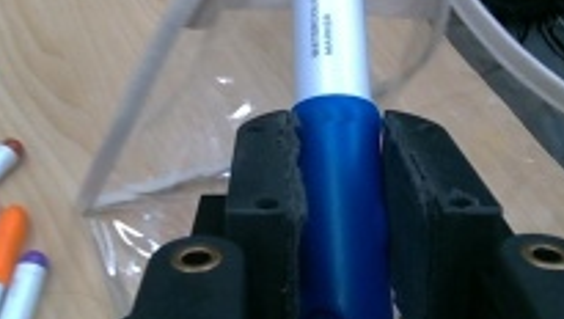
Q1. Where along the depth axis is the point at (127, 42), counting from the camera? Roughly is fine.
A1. ~45 centimetres.

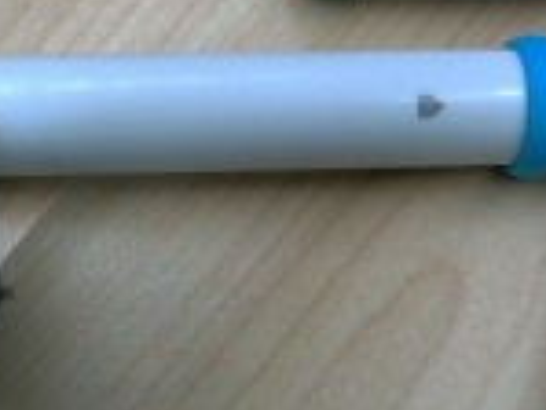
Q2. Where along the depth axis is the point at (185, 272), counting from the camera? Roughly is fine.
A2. ~10 centimetres.

